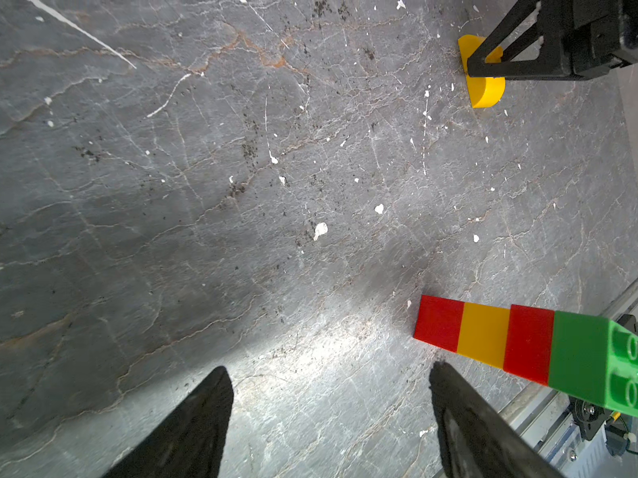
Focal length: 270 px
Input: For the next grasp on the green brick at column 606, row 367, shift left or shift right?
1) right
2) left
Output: 1
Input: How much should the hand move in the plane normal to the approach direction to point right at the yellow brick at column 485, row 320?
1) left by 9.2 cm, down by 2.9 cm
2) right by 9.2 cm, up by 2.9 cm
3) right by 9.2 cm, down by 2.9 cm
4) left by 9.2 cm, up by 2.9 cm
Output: 3
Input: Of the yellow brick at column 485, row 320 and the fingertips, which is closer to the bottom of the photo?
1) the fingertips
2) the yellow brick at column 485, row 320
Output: 1
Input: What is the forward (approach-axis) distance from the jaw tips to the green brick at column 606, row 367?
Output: 0.8 cm
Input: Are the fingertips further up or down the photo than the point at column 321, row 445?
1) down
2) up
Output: 2
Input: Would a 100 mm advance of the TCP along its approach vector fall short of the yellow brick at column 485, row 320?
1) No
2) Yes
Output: 1
